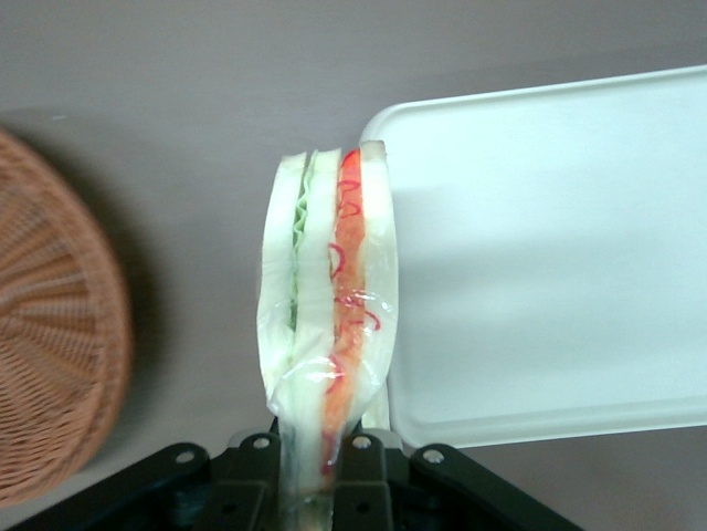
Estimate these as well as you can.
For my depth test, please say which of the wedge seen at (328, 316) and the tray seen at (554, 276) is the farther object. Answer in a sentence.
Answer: That would be the tray.
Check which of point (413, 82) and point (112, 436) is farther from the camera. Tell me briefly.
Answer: point (112, 436)
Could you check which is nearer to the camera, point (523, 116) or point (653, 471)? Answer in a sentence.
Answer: That would be point (523, 116).
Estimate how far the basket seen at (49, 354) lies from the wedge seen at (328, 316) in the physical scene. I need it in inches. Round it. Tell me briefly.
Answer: 12 inches
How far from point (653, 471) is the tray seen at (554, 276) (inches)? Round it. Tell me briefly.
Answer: Approximately 7 inches.
